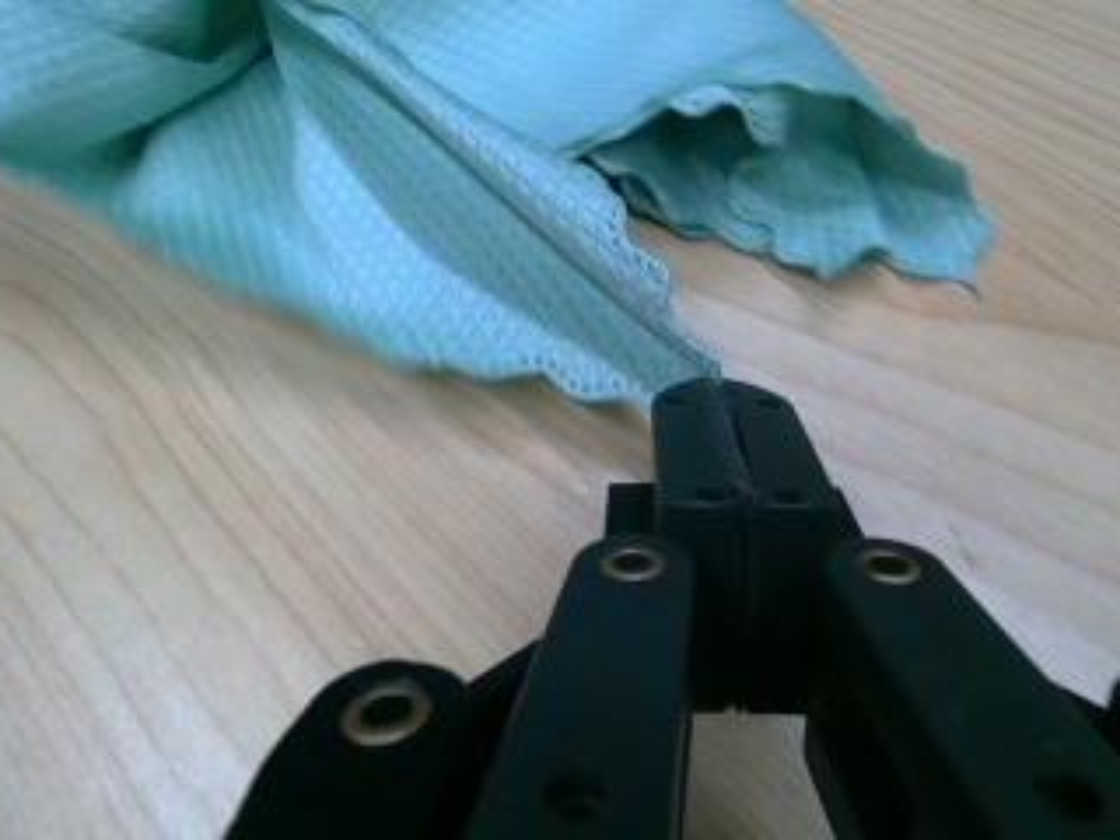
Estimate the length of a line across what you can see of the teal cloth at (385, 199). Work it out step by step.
True size ~ 16.0 cm
Edges: (68, 199), (971, 199)
Size in pixels = 971 - 68 = 903 px
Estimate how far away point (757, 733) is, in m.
0.10
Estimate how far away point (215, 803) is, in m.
0.09
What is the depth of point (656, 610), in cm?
6.4
